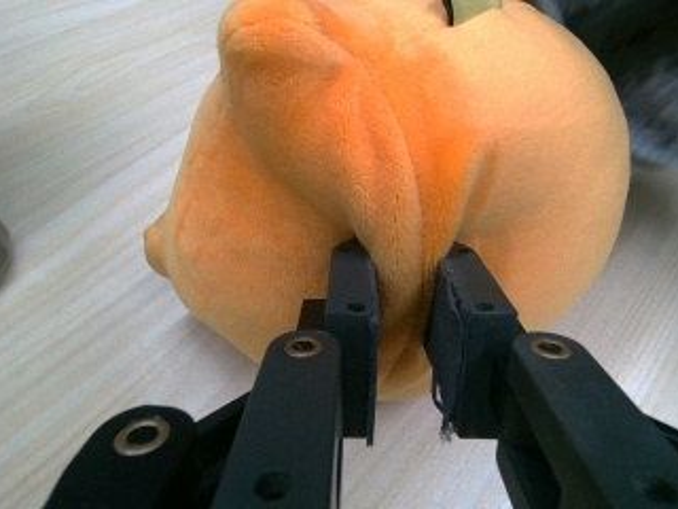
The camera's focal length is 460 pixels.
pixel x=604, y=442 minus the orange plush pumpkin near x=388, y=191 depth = -3.1 centimeters.
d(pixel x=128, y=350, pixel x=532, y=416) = 15.3 centimeters.
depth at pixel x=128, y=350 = 17.2 centimeters.
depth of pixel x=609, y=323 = 18.5 centimeters.
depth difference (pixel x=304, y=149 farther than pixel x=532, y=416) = 2.2 centimeters.
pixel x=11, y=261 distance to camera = 19.0 centimeters.
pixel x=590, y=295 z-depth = 19.2 centimeters.
